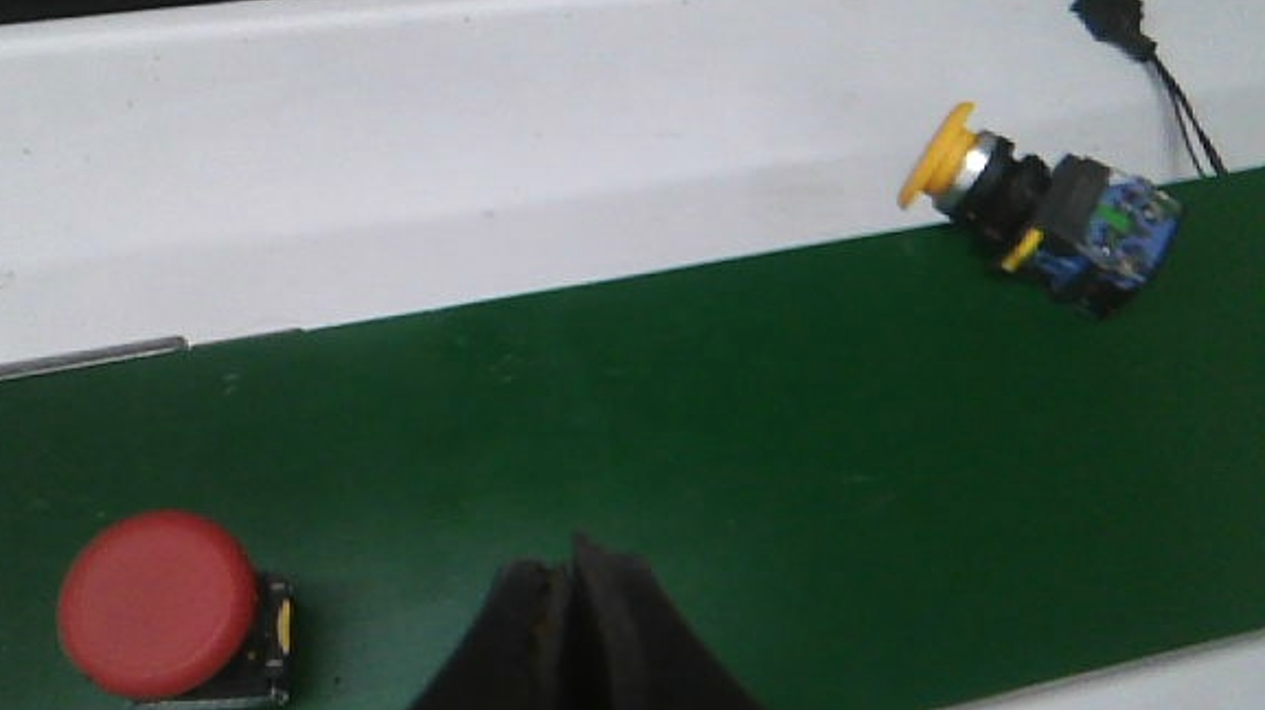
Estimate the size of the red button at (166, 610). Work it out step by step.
True size ~ 4.0 cm
Opposite edges: (85, 546), (229, 661)
Apparent size = sqrt((229 - 85)**2 + (661 - 546)**2) = 184 px
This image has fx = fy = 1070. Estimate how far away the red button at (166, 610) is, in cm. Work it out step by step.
Distance from the camera = focal length * true size / apparent size = 1070 * 4.0 / 184 = 23.3 cm
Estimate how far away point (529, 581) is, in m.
0.115
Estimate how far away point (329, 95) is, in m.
0.433
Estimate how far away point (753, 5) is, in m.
0.468
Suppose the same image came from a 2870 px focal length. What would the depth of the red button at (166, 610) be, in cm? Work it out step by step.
Distance from the camera = focal length * true size / apparent size = 2870 * 4.0 / 184 = 62.4 cm
